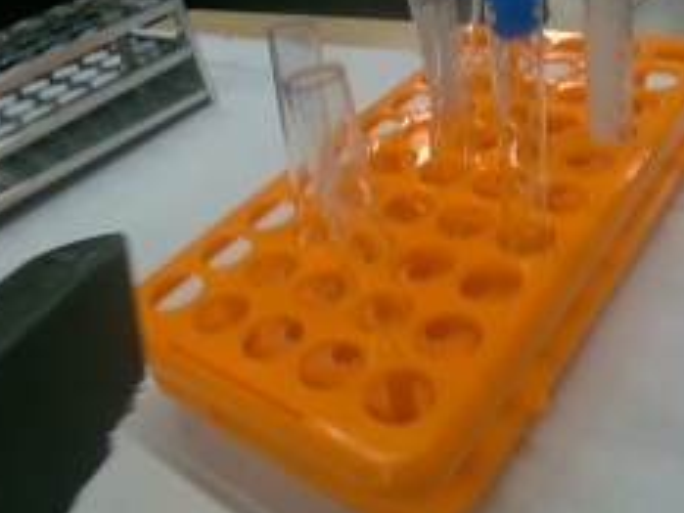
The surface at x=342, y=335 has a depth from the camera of 17.6 centimeters.
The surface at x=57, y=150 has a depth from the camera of 39.0 centimeters.
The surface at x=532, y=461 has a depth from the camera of 18.6 centimeters.
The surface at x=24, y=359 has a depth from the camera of 7.2 centimeters.
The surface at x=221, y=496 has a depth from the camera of 20.3 centimeters.
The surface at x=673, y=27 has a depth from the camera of 199.9 centimeters.
